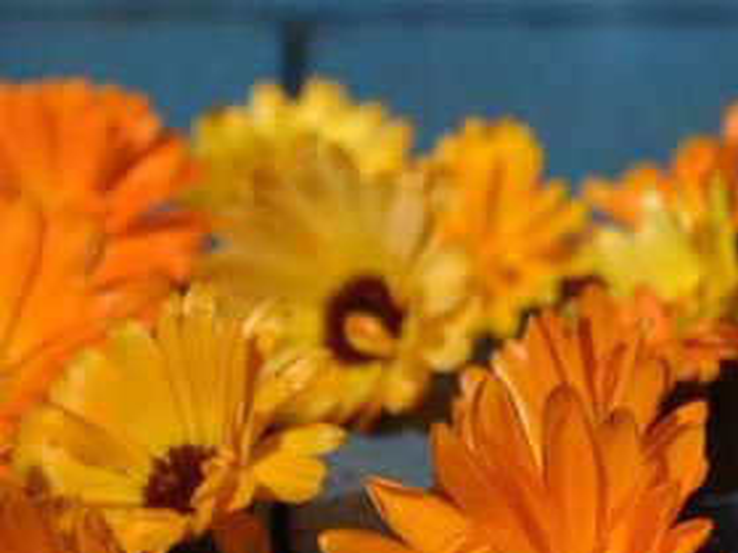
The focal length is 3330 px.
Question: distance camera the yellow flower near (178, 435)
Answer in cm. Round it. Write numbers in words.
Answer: Forty-seven centimetres.

